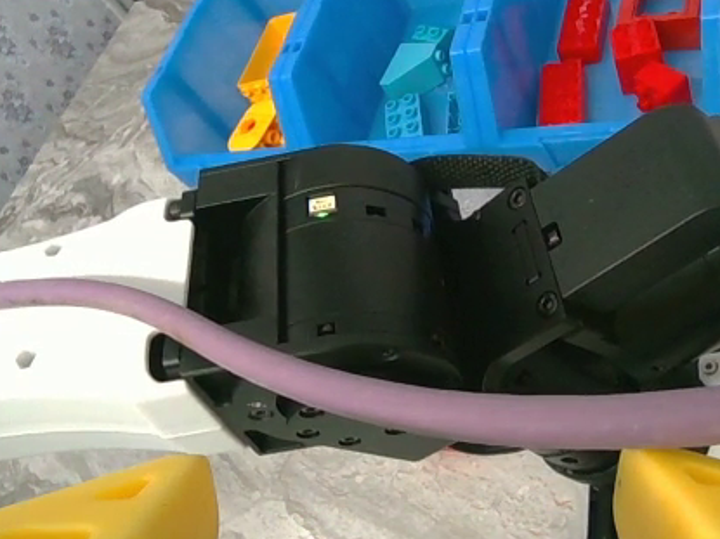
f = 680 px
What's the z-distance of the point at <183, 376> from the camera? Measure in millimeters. Somewhere near 165 millimeters.
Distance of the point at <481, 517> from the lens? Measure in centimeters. Roughly 39.2 centimeters.
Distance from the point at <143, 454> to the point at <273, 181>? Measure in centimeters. About 40.8 centimeters apart.
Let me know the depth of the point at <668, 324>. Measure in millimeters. Looks like 176 millimeters.
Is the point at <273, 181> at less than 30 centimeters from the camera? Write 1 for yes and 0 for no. 1
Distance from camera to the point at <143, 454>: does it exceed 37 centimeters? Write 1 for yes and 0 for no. 1
